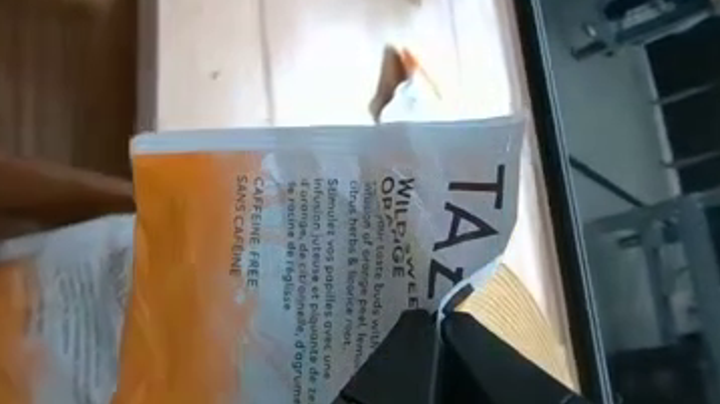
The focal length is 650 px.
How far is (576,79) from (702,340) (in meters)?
1.573

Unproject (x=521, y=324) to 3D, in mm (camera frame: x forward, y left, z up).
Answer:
(486, -123, -92)

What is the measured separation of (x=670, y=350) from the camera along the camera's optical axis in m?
2.520

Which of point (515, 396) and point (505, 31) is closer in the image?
point (515, 396)

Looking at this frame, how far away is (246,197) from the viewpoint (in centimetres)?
12.8

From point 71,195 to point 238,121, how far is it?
0.120 meters

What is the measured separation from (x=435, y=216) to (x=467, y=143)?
1.4 cm

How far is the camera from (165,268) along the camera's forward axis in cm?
13.0

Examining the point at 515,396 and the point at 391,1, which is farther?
the point at 391,1

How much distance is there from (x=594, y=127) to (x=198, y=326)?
3.773 m

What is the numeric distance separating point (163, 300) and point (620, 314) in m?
3.330

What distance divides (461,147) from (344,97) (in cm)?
27.4

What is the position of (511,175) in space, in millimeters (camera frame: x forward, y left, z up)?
(115, -27, 5)

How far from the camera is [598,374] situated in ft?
1.798

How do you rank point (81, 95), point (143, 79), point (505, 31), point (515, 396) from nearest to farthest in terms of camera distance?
point (515, 396)
point (143, 79)
point (81, 95)
point (505, 31)

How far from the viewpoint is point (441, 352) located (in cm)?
9.0

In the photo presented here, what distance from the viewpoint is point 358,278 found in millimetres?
119

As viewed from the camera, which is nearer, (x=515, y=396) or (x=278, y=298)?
(x=515, y=396)

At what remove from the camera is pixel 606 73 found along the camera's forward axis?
407.7 centimetres

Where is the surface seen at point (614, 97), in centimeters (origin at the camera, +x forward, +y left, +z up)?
(406.1, -159.6, 65.3)

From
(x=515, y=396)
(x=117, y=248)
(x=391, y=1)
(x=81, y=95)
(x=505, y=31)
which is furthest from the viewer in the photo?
(x=505, y=31)

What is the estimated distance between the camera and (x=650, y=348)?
2635mm

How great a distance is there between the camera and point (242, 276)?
125 mm
